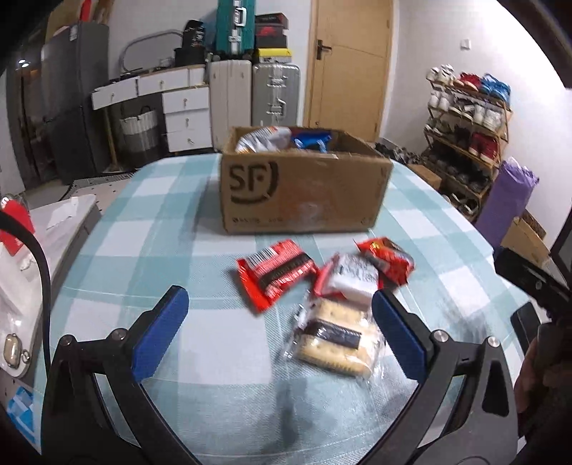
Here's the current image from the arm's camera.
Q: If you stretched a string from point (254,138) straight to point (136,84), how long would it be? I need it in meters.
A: 1.83 meters
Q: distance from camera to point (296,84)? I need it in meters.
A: 1.56 meters
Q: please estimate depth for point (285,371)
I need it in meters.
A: 0.17 meters
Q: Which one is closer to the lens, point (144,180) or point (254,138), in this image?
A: point (254,138)
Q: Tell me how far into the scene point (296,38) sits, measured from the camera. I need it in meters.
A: 1.76 meters
